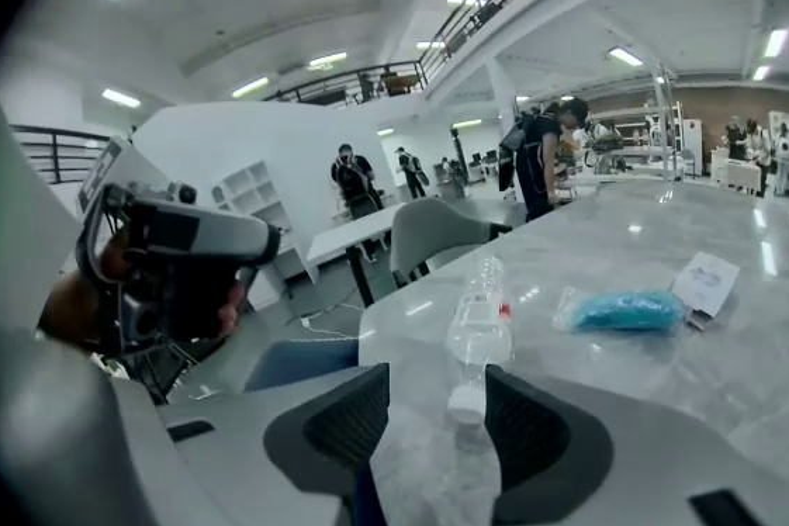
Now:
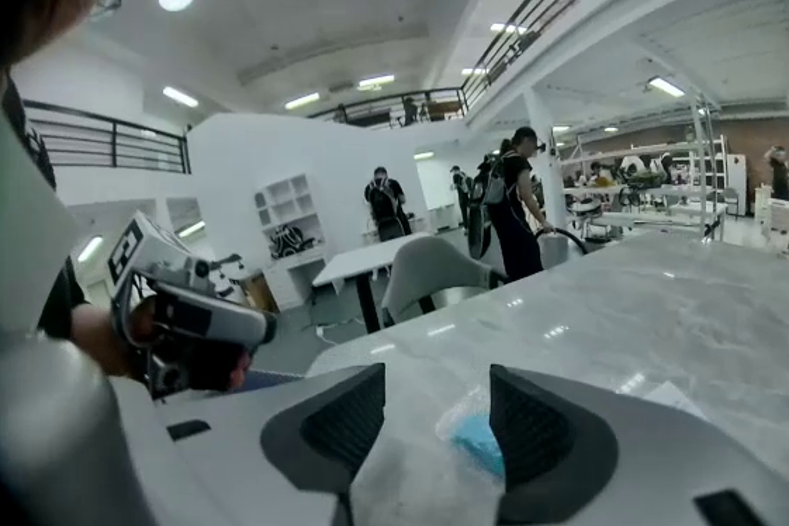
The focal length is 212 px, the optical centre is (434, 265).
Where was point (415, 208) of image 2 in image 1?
[384, 185]
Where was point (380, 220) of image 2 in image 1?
[351, 199]
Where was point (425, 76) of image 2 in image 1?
[379, 52]
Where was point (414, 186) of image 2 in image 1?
[380, 162]
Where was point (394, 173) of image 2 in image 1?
[359, 150]
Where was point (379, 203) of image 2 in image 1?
[348, 181]
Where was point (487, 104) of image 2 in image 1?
[447, 77]
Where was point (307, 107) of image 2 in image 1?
[256, 93]
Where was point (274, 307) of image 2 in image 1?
[249, 307]
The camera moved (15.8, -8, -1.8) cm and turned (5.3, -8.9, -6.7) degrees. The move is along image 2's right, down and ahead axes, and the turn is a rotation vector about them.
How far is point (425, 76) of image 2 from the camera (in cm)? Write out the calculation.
Same point in image 1: (379, 52)
Lens distortion: too large to triangulate
Depth by eye ≈ 579.8 cm
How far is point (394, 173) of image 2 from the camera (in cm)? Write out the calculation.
Same point in image 1: (359, 150)
Lens distortion: too large to triangulate
Depth by eye ≈ 320.3 cm
